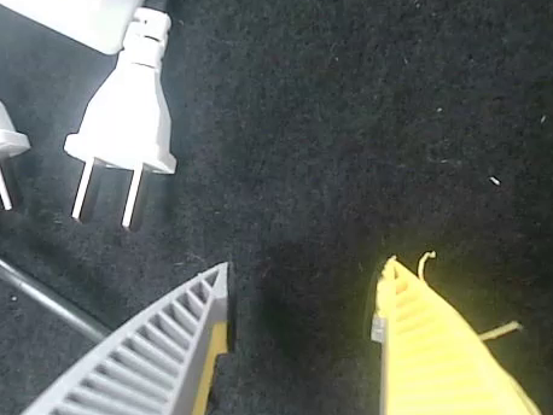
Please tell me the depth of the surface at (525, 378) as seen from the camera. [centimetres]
12.1 centimetres
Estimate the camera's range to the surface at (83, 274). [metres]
0.141 metres
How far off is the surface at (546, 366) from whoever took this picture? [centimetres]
12.1 centimetres
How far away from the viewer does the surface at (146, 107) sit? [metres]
0.128 metres
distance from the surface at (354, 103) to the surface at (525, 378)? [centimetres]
7.2 centimetres
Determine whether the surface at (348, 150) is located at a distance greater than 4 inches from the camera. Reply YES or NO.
YES
